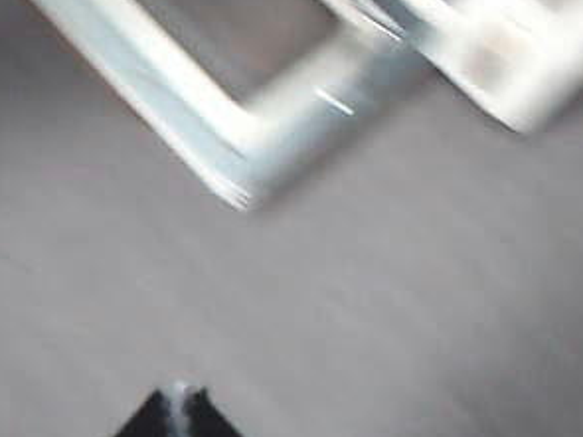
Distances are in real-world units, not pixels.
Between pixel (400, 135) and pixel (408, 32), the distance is 0.06 m.
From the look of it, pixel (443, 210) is 0.53 m from the camera.
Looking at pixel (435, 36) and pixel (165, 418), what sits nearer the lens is pixel (165, 418).
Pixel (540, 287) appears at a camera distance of 0.53 m.
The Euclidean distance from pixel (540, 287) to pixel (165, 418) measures 0.44 m.
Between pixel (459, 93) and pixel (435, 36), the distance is 0.06 m.
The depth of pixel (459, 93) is 0.56 m.
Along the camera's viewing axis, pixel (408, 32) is 0.53 m out.
